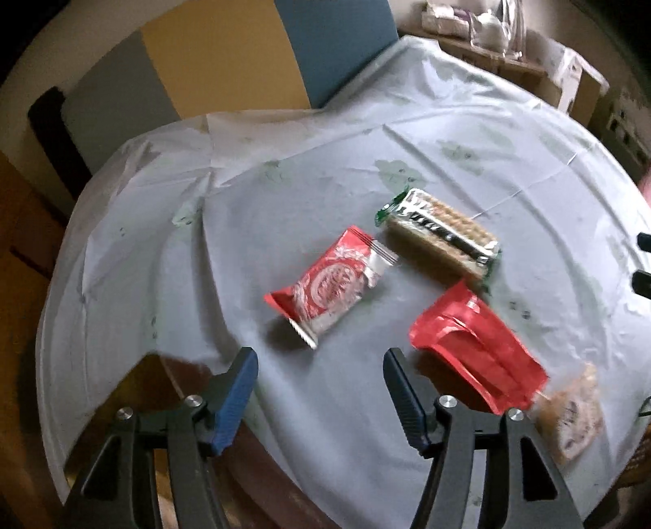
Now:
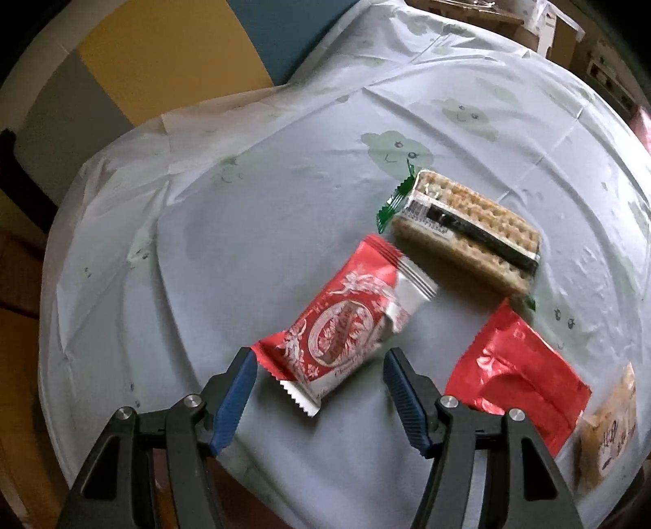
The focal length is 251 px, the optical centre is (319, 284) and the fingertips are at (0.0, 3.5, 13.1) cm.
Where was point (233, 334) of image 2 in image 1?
[257, 282]
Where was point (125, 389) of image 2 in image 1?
[144, 324]
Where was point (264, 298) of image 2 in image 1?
[284, 260]
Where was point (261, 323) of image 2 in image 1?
[278, 277]
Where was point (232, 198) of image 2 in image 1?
[271, 191]
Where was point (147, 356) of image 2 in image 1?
[176, 297]
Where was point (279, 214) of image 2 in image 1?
[304, 206]
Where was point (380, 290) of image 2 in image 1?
[359, 258]
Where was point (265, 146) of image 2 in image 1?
[300, 158]
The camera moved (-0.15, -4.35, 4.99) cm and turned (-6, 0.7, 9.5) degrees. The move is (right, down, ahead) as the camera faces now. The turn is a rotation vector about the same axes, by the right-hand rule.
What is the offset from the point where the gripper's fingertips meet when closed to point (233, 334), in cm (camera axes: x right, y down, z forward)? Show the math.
In image 1: (257, 282)
Lens distortion: small
Corrected for the turn = (257, 282) rotated by (6, -0.7, -9.5) degrees = (252, 266)
Parallax in y = 266 - 334 = -68 px
Pixels from centre = 266 - 284 = -18 px
Depth = (focal length * move down - pixels from centre * move ahead) / parallax = (251 * (-4.35) - (-18) * 4.99) / (-68) = (-1091.85 - (-89.82)) / (-68) = -1002.03 / (-68) = 14.7 cm
Right of the camera ~ -5.3 cm
Down from the camera ~ 3.1 cm
Offset = (right, down, depth) - fingertips = (-5.3, 3.1, 14.7) - (0.0, 3.5, 13.1) = (-5.3, -0.4, 1.6) cm
Is that point where the fingertips would close? no
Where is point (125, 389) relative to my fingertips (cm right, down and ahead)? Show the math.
In image 1: (144, 324)
Lens distortion: too large to triangulate
Estimated depth ~ 15.4 cm
Right of the camera ~ -16.8 cm
Down from the camera ~ 9.1 cm
Offset = (right, down, depth) - fingertips = (-16.8, 9.1, 15.4) - (0.0, 3.5, 13.1) = (-16.8, 5.6, 2.3) cm
Is that point where the fingertips would close? no
